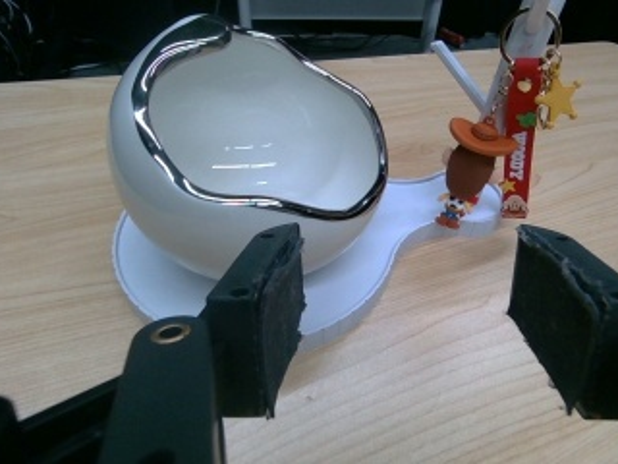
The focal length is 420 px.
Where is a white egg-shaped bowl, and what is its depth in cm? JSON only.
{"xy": [248, 142], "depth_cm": 25.3}
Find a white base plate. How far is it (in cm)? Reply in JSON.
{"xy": [165, 289], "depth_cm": 22.2}
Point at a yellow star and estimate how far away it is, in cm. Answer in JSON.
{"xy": [555, 99], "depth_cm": 22.2}
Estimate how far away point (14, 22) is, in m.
1.359
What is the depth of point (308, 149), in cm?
26.3
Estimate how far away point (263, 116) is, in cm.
25.4
